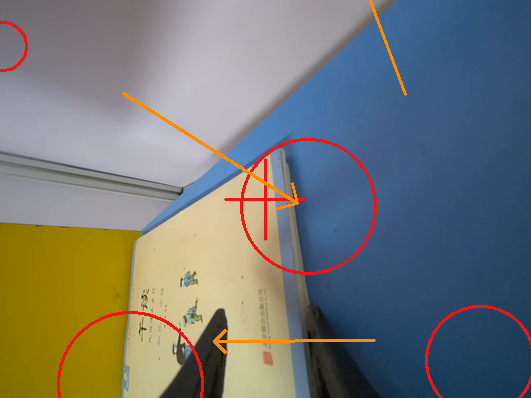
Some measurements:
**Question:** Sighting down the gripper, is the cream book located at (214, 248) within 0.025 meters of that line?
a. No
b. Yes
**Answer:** a. No

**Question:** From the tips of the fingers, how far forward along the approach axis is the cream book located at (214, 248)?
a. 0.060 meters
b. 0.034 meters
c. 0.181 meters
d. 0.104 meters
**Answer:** a. 0.060 meters

